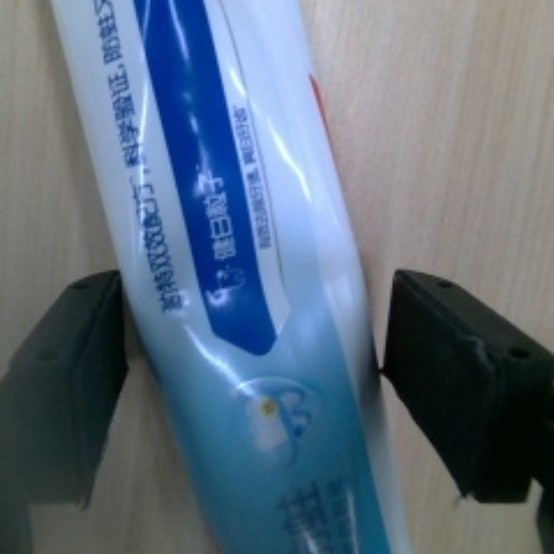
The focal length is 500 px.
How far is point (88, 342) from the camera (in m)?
0.07
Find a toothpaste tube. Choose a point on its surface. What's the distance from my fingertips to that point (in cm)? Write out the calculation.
Where the fingertips would meet: pixel (251, 305), depth ≈ 11.2 cm
Toothpaste tube: pixel (190, 68), depth ≈ 8.2 cm
Ahead = object depth − fingertip depth = 8.2 − 11.2 = -3.0 cm
Right of the fingertips ≈ -1.2 cm
Down from the fingertips ≈ -4.1 cm
Total distance = √(ahead² + right² + down²) = √((-3.0)² + (-1.2)² + (-4.1)²) = 5.2 cm
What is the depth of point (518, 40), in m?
0.11
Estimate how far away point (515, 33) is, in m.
0.11
